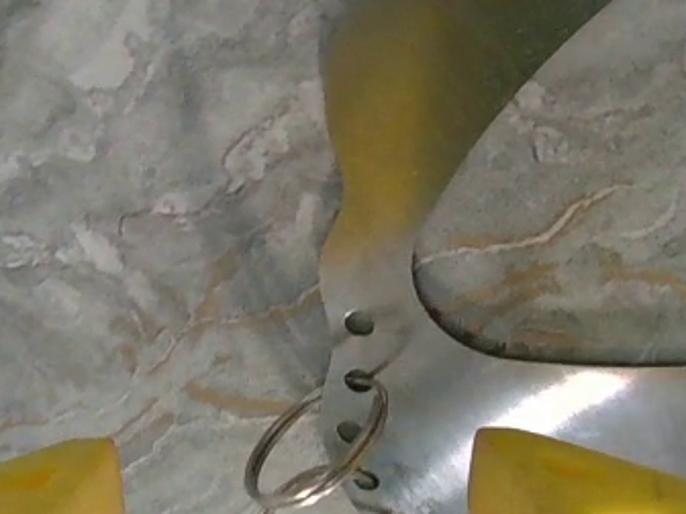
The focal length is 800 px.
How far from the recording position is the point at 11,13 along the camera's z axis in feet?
0.34

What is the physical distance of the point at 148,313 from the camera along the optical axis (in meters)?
0.12

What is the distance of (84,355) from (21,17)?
5.7 centimetres

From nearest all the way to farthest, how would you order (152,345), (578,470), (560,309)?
(578,470) → (560,309) → (152,345)

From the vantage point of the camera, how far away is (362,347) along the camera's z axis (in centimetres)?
11.5

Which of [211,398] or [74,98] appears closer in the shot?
[74,98]

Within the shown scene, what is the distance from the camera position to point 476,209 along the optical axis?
100 millimetres

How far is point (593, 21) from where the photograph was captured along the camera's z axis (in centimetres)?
8.4

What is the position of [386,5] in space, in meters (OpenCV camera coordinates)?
(0.005, -0.029, 0.089)

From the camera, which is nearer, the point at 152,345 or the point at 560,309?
the point at 560,309

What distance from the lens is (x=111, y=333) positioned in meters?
0.13

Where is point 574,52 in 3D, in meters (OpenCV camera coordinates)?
(0.025, -0.022, 0.087)

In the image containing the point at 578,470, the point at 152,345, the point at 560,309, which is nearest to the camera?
the point at 578,470

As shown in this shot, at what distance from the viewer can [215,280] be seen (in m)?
0.12

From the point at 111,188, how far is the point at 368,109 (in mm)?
41

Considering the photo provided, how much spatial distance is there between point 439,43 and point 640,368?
0.05 m

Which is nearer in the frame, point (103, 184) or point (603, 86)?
point (603, 86)

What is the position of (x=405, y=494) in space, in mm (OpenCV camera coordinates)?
(9, 36, 128)

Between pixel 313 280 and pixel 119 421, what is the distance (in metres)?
0.05

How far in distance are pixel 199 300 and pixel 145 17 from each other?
43 millimetres

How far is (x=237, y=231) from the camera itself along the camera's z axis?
4.37 inches

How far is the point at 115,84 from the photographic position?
104 mm

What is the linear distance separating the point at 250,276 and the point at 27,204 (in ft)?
0.12
